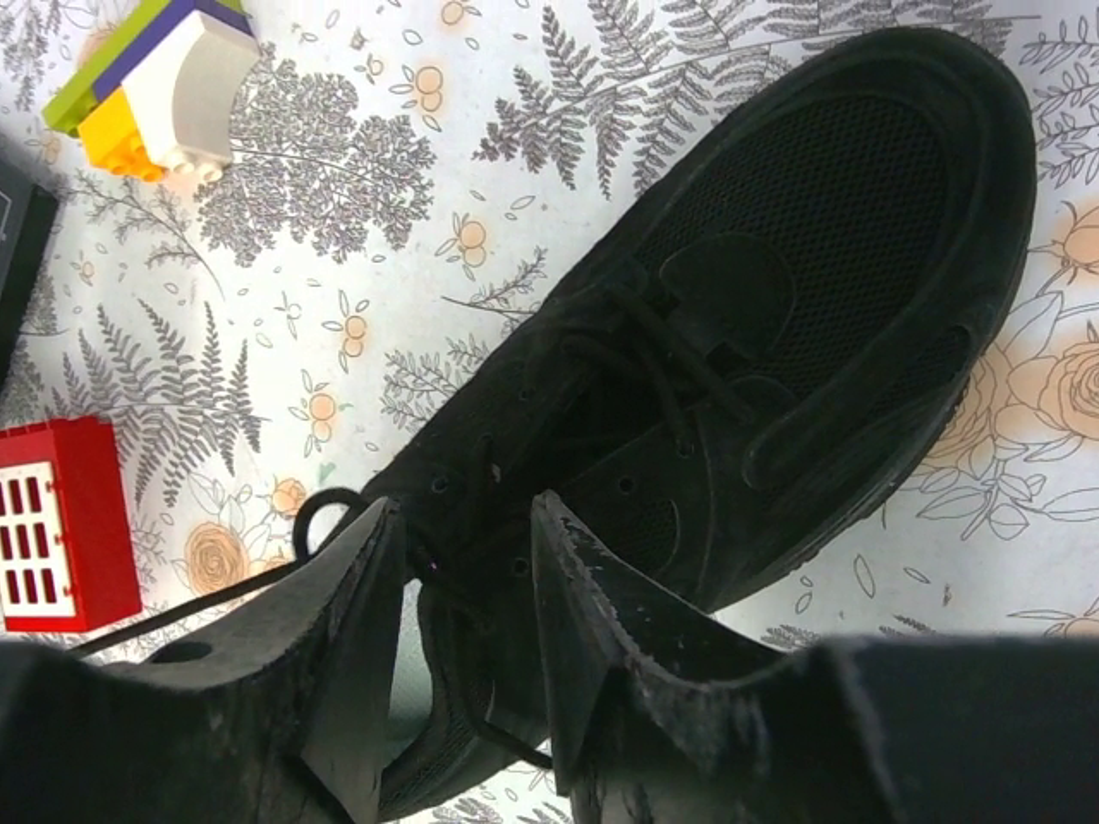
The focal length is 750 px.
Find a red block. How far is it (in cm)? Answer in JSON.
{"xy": [52, 481], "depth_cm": 34.0}
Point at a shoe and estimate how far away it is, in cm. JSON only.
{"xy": [723, 385], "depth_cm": 17.2}
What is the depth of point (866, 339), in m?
0.165
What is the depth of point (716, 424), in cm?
17.3
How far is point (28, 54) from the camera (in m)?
0.371
